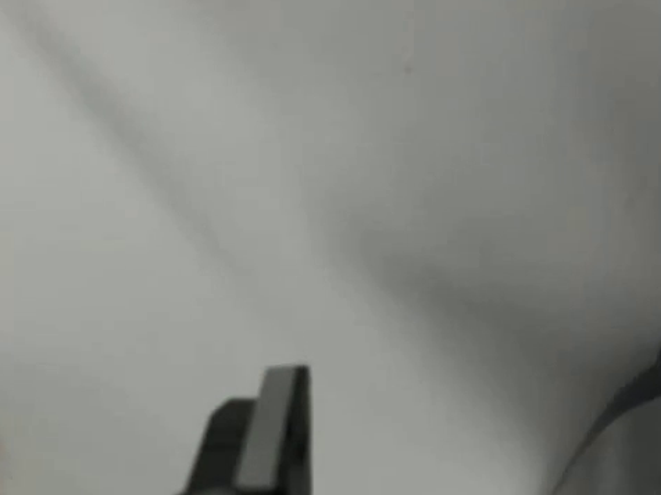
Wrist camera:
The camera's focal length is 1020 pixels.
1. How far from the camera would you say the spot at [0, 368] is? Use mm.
About 289 millimeters.
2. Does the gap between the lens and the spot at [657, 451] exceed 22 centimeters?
No.
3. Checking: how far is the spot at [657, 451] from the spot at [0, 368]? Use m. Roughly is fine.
About 0.19 meters.
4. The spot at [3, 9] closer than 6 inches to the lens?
No.
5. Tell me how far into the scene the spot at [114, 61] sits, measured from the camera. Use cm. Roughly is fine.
About 20 centimeters.
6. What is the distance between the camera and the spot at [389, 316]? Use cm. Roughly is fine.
About 22 centimeters.
